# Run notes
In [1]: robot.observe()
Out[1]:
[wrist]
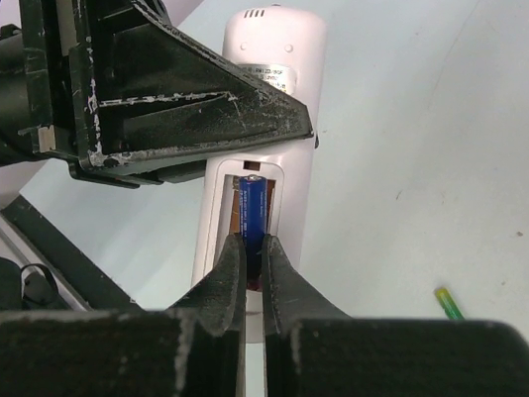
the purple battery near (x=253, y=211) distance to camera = 138 millimeters
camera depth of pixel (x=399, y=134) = 419 millimeters
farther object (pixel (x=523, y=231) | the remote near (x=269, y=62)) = Pixel (x=523, y=231)
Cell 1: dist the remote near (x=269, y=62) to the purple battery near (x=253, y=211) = 68 millimeters
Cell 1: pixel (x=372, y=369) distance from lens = 32 millimeters
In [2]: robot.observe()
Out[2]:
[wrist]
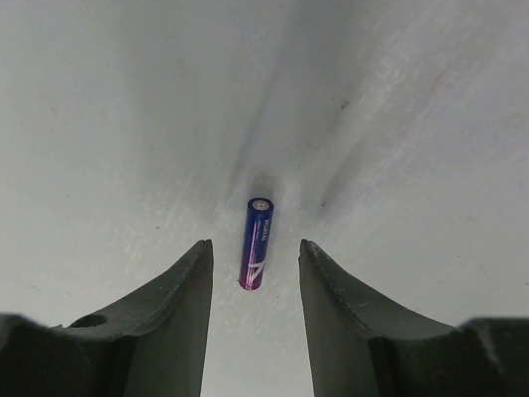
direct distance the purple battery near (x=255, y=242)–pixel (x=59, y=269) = 102 millimeters
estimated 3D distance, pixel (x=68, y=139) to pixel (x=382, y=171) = 118 millimeters
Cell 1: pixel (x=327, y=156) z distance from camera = 433 millimeters
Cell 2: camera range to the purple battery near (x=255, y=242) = 155 millimeters
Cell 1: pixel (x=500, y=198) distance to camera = 352 millimeters
